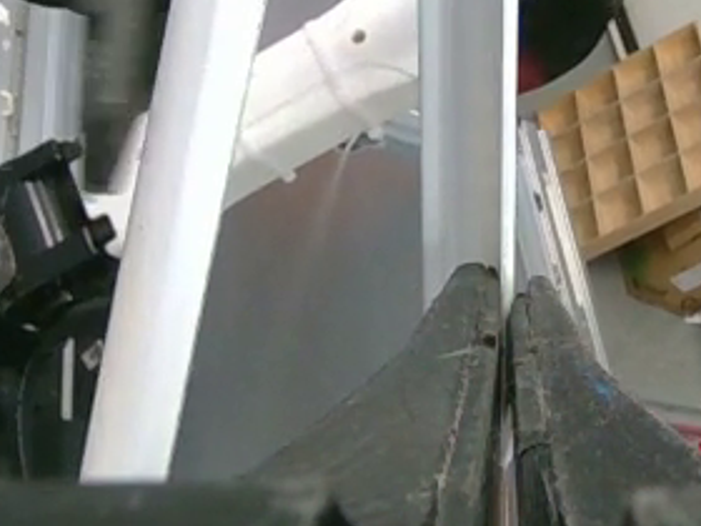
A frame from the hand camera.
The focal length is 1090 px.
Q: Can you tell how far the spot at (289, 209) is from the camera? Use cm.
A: Roughly 85.6 cm from the viewpoint.
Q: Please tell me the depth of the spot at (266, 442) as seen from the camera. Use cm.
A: 73.9 cm or so.
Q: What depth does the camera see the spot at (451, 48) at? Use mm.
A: Approximately 134 mm.
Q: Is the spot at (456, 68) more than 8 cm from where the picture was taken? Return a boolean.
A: True
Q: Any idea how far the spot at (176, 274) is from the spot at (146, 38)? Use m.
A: approx 0.035 m
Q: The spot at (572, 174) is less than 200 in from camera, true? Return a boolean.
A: True
